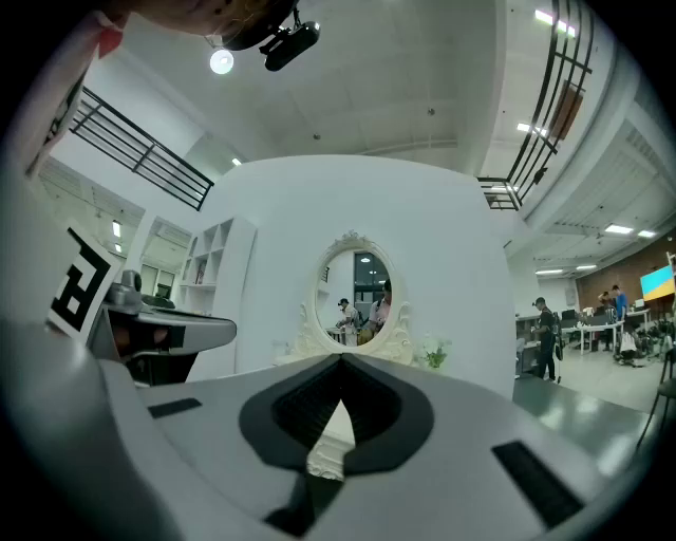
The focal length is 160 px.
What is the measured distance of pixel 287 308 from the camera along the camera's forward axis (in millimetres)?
1015

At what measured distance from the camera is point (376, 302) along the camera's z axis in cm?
83.5

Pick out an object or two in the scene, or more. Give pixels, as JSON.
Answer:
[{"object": "mirror", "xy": [359, 296]}]

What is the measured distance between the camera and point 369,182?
1.110 metres

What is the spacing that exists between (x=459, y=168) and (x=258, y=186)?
17.200 ft

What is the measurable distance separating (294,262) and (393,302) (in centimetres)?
72.2

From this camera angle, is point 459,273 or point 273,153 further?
point 273,153

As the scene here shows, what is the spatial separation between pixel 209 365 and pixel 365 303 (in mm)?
1362

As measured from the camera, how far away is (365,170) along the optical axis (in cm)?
116.4

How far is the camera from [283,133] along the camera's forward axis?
11.385 ft

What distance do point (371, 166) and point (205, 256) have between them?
5.719 ft

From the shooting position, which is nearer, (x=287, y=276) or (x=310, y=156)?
(x=287, y=276)

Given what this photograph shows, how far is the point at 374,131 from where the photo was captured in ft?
11.562

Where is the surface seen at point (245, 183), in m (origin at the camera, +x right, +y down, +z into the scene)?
(-1.344, -1.252, 1.877)

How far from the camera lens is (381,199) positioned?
40.23 inches

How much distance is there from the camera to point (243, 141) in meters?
3.251

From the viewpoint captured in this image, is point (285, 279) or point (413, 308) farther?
point (285, 279)

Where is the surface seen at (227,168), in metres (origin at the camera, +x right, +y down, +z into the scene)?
(-3.363, -3.077, 3.640)
